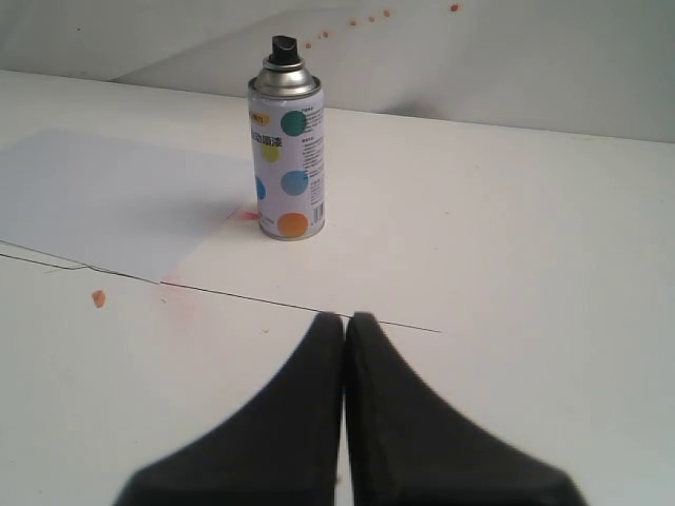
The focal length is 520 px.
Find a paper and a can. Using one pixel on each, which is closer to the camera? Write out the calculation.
Paper: at (107, 201), depth ≈ 51.4 cm
Can: at (286, 158), depth ≈ 41.7 cm
Comparison: 41.7 < 51.4
Closer: can
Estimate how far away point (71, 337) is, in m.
0.36
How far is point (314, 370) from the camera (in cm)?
9.5
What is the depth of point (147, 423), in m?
0.31
